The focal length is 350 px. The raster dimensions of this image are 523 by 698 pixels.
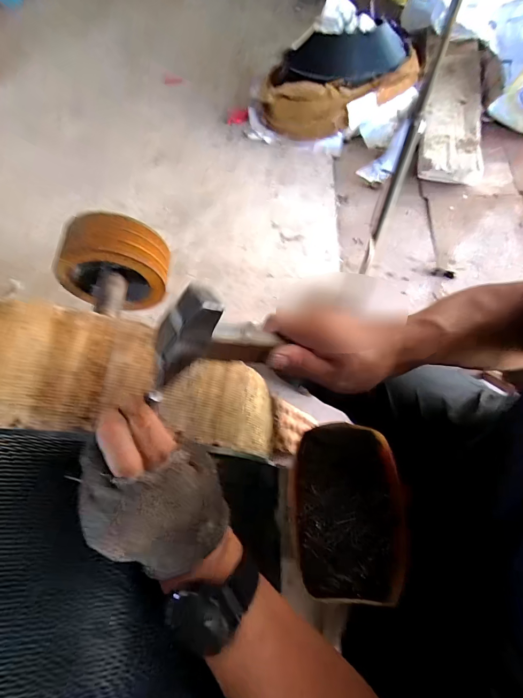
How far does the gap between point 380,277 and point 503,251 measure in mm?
376

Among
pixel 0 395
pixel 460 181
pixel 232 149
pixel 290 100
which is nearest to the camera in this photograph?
pixel 0 395

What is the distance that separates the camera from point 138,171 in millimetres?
1522

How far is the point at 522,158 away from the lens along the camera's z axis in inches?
47.34

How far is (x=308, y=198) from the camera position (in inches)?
50.69

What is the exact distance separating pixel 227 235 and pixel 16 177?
91.1 centimetres

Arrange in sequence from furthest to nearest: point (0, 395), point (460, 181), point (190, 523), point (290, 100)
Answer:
1. point (290, 100)
2. point (460, 181)
3. point (0, 395)
4. point (190, 523)

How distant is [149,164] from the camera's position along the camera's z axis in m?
1.531

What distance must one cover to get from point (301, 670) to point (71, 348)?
304 mm

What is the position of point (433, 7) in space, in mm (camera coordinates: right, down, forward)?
(662, -1312, 1360)

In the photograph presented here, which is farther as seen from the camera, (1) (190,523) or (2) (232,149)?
(2) (232,149)

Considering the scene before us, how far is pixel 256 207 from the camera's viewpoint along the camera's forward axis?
1.267 meters

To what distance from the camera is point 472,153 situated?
1174mm

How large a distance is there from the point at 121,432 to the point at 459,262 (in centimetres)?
116.3

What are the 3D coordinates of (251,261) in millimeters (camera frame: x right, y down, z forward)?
(-34, -302, 1222)

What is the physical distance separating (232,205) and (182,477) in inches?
47.44

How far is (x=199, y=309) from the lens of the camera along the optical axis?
212 millimetres

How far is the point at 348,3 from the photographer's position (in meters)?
1.218

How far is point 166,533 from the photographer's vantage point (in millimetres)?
223

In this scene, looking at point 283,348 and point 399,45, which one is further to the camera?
point 399,45

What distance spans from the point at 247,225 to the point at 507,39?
44.81 inches

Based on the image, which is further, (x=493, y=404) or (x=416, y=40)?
(x=416, y=40)

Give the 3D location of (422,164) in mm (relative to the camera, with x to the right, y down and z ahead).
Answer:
(527, -602, 1154)
